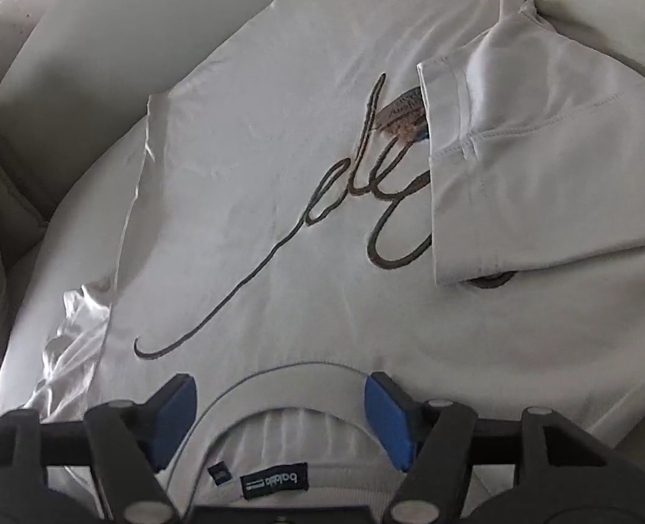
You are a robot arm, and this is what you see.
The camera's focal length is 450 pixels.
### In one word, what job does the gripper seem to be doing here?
Folding

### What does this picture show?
A pale T-shirt with a looping dark line design lies on a light grey padded surface, with a robot gripper's blue-tipped fingers near its collar.

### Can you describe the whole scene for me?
A light-coloured T-shirt is spread over a pale, padded surface that looks like a sofa, with one sleeve folded across its front and partly covering a dark, curling line design. The collar, with a dark label inside, is at the bottom of the view. Two black gripper fingers with blue pads reach in on either side of it.

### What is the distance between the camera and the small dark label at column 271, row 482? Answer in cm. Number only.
17

